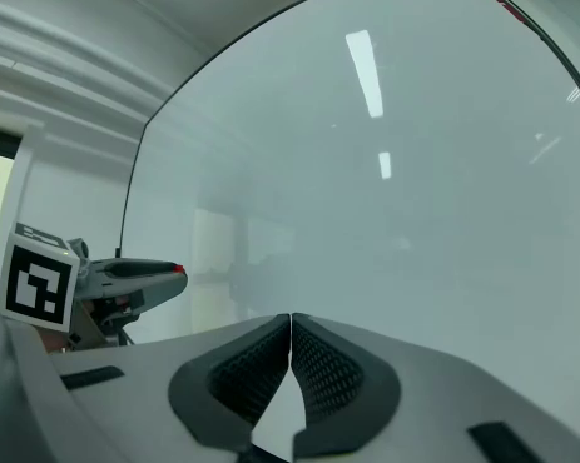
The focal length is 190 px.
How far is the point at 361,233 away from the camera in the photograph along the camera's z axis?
0.17 meters

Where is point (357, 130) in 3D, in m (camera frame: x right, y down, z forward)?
(0.072, -0.106, 0.178)

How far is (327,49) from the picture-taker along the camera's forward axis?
212mm

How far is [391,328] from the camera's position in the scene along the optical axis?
0.14 meters

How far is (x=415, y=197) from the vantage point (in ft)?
0.47

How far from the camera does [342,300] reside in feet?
0.55

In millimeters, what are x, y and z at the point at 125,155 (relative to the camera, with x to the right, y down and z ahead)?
(-1174, -524, 1042)

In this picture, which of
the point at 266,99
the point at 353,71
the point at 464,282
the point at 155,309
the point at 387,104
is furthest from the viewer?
the point at 155,309

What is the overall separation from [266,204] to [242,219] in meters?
0.04

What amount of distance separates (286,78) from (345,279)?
0.30 metres

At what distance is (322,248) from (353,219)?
0.136 ft

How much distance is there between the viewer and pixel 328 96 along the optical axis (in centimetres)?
20.1

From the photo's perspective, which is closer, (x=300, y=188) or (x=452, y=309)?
(x=452, y=309)

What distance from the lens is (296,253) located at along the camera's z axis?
0.654 ft

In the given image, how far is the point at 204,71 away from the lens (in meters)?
0.43

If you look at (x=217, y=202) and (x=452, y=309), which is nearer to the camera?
(x=452, y=309)

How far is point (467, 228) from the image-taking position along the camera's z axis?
0.393 feet

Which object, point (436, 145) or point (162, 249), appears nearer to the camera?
point (436, 145)

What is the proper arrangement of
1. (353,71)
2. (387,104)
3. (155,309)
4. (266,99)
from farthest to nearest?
(155,309), (266,99), (353,71), (387,104)

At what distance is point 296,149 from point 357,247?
0.14 metres

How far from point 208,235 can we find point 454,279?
306 millimetres

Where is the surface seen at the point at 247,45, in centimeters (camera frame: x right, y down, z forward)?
(-10.6, -45.2, 33.8)

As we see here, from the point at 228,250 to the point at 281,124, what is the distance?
0.19 m
